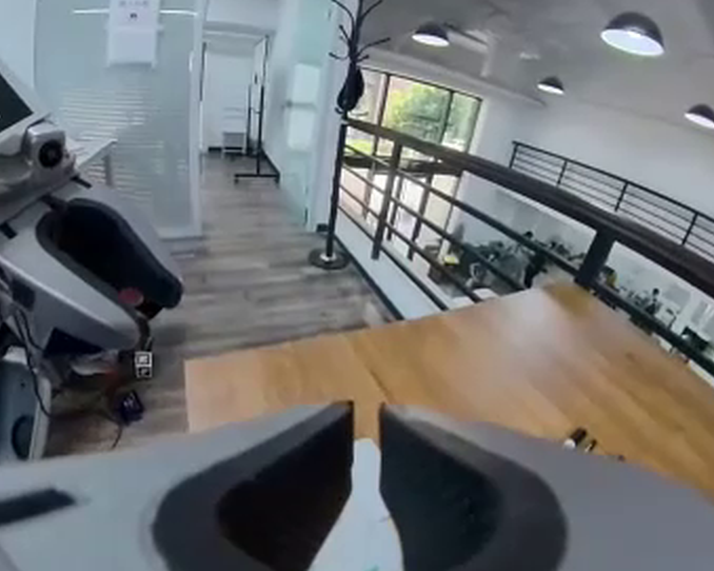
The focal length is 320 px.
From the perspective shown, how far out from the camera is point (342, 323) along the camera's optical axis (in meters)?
1.803

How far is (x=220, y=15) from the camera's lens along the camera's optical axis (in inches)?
119.19

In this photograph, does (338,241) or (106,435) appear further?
(338,241)

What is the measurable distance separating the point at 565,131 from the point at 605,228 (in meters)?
6.617

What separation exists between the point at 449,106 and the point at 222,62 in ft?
14.066

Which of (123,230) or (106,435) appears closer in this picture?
(123,230)

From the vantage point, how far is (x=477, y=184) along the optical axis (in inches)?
248.18

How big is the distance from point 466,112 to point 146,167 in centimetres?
607.9

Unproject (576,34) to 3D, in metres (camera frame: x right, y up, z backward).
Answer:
(3.772, 4.240, -3.749)

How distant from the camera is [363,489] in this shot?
30.9 cm

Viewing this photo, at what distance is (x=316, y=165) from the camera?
235.4 centimetres

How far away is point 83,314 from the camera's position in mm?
132

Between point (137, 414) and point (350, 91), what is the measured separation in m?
1.936

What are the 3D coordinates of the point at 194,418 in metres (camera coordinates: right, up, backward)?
(-0.208, -0.173, -0.378)

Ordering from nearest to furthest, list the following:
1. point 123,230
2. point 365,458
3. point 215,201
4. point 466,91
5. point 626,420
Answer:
1. point 123,230
2. point 365,458
3. point 626,420
4. point 215,201
5. point 466,91

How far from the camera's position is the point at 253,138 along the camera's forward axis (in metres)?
4.176

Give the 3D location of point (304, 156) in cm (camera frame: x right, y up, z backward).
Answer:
(-44.9, 106.4, -249.8)

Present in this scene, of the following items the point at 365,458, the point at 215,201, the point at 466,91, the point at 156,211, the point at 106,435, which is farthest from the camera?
the point at 466,91

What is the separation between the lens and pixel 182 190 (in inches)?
80.87

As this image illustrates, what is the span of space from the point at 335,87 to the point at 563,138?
596.1 cm

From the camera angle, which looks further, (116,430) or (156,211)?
(156,211)

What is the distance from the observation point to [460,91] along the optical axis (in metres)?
5.257

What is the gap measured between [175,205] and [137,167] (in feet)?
1.237
